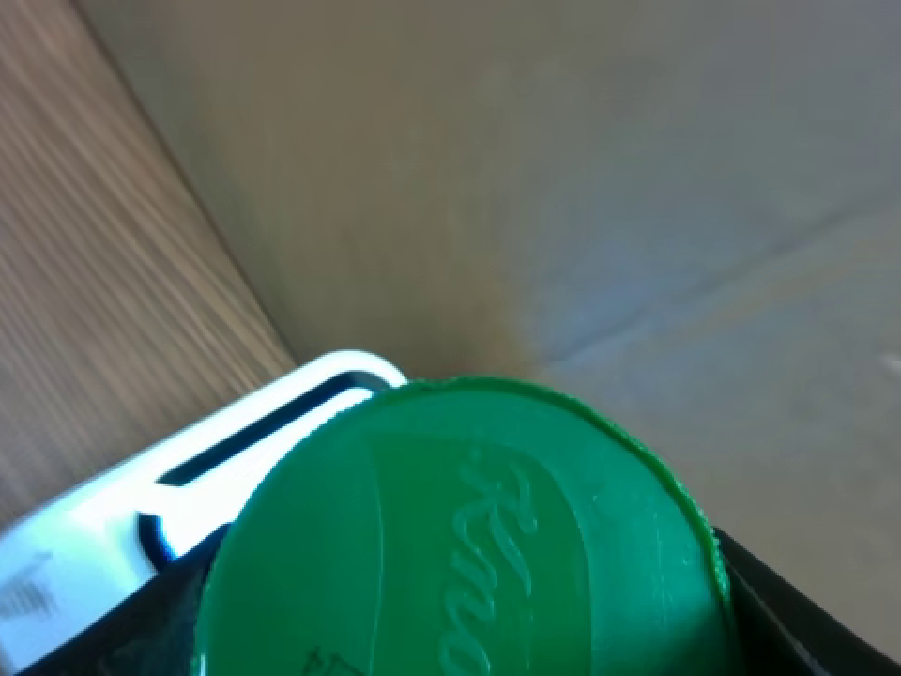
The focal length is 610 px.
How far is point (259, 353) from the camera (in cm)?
27.7
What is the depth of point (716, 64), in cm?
16.5
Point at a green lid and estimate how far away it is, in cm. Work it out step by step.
Position in the image: (470, 537)
Opposite edges: (232, 528), (707, 525)
Size in pixels = √((707 − 232)² + (528 − 525)²) = 475 px
True size ≈ 5.6 cm
Depth = focal length × true size ÷ size in pixels = 610 × 5.6 ÷ 475 = 7.2 cm
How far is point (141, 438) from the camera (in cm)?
22.7
